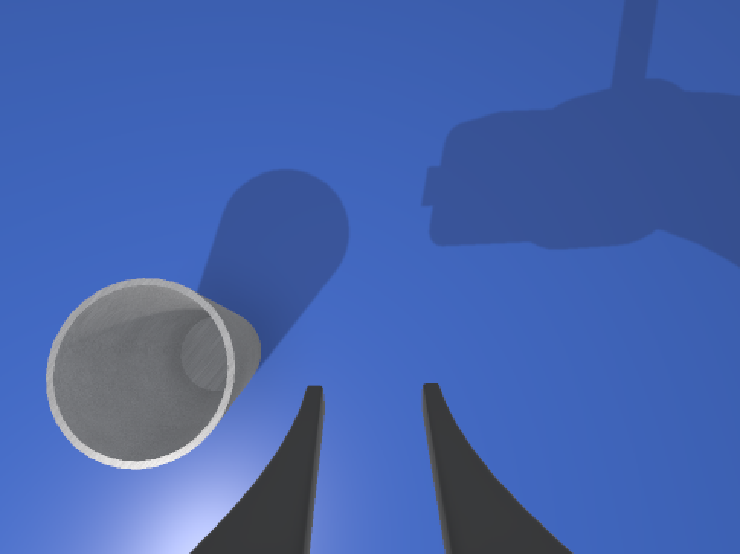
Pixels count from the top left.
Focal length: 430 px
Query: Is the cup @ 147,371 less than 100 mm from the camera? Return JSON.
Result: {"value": false}
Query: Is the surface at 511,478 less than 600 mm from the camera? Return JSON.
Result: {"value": true}
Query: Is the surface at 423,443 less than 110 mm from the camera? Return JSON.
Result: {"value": false}
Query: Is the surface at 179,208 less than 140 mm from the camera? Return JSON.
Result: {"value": false}
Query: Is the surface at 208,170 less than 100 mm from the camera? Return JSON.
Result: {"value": false}
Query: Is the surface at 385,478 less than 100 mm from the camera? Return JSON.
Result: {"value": false}
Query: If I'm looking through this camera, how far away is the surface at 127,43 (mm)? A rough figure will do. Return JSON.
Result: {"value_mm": 302}
